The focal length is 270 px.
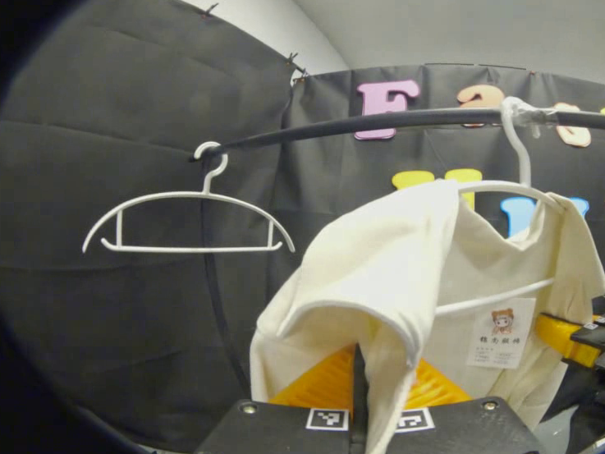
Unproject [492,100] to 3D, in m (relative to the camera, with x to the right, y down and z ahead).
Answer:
(0.732, -0.585, 0.727)

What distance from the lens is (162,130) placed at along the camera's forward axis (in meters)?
0.759

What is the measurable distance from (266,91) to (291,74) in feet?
1.080

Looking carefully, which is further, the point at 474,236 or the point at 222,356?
the point at 222,356

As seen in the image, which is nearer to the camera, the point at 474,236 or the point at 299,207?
the point at 474,236

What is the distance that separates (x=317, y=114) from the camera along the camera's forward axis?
1130 mm

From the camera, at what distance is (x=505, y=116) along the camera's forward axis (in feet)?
0.490

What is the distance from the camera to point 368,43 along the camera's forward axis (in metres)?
1.963

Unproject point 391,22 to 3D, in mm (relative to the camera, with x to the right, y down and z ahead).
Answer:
(658, -2141, 1606)

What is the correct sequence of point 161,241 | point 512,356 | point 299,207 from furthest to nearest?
point 299,207, point 161,241, point 512,356

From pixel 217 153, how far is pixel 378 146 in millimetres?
716

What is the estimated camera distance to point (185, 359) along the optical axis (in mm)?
804

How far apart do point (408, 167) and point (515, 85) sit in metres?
0.653

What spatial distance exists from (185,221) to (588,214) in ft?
4.447

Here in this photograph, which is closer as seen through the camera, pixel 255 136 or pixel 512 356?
pixel 512 356

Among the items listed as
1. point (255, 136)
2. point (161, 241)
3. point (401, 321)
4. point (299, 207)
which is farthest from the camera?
point (299, 207)

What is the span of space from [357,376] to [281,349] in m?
0.048

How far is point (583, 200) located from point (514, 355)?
0.797m

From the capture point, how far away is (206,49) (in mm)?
840

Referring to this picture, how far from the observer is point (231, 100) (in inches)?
39.25

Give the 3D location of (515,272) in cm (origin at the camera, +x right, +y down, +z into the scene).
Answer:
(17.1, 4.8, 16.0)

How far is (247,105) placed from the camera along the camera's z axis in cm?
107.4

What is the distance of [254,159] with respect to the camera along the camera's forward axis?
1.108 metres
